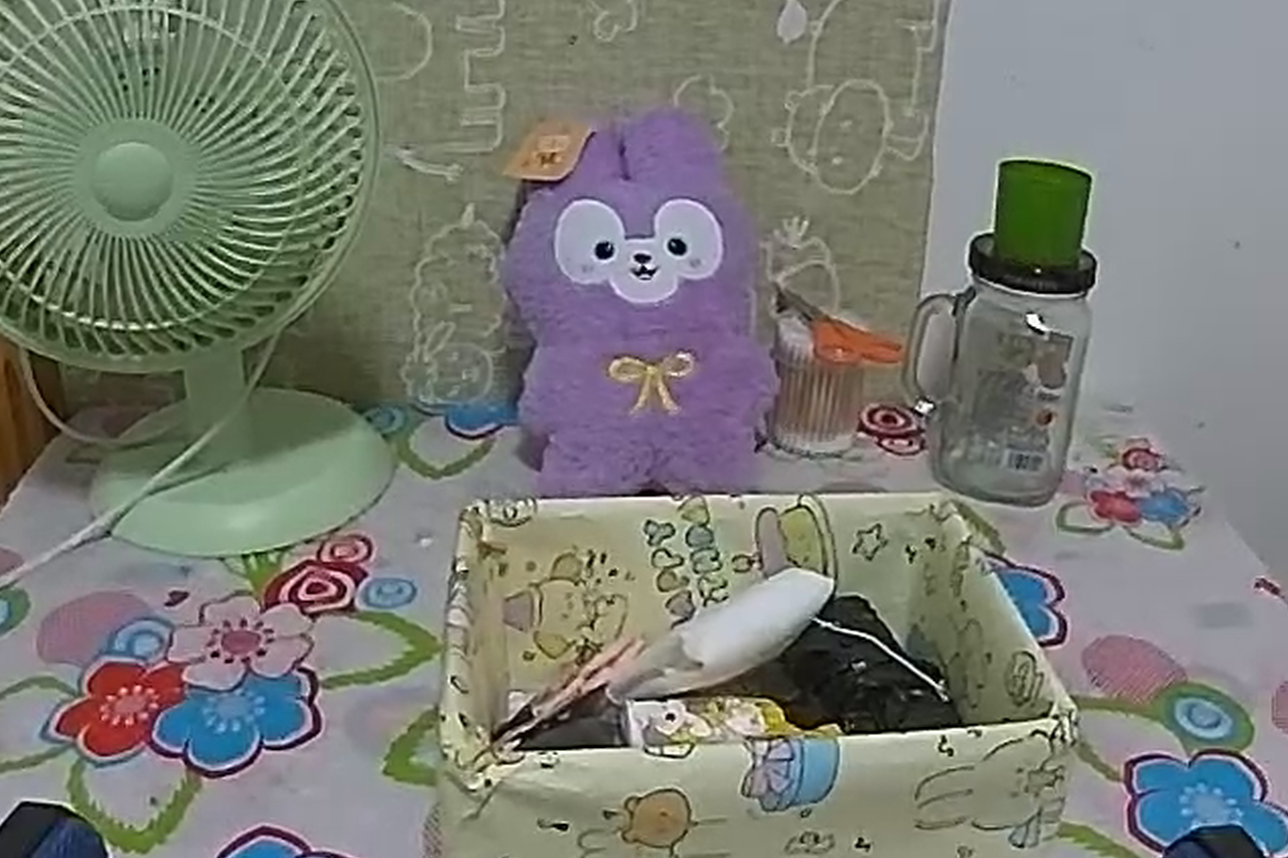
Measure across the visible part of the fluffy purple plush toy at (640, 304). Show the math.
Real size ≈ 13.5 cm
Endpoints: (520, 318), (762, 291)
Size in the image = √((762 - 520)² + (318 - 291)²) = 244 px
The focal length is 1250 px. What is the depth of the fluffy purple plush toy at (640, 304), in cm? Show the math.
Distance from the camera = focal length × real size / size in the image = 1250 × 13.5 / 244 = 69.2 cm
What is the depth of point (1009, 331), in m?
0.658
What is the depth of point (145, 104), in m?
0.485
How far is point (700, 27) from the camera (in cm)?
70.6
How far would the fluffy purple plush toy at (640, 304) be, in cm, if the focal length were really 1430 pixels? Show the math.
Distance from the camera = focal length × real size / size in the image = 1430 × 13.5 / 244 = 79.1 cm
